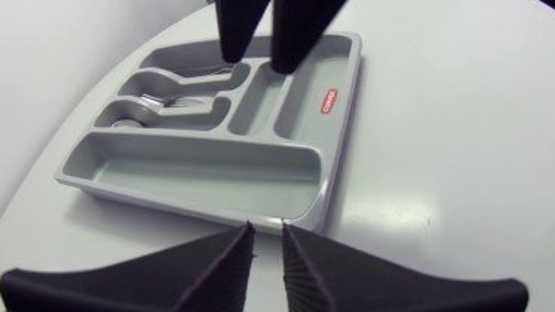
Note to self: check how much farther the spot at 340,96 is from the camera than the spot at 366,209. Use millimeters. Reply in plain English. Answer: Roughly 57 mm farther from the camera.
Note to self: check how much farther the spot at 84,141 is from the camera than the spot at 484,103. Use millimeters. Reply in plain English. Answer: Roughly 102 mm farther from the camera.
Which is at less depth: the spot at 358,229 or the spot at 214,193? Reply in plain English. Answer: Pretty sure it's the spot at 358,229.
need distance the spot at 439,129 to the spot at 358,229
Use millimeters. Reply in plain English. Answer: It comes to 136 mm.
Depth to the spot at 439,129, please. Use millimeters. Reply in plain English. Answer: Approximately 316 mm.
